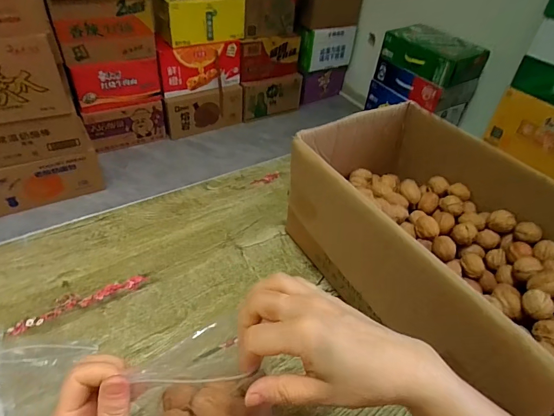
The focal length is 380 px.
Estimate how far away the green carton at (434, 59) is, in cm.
166.6
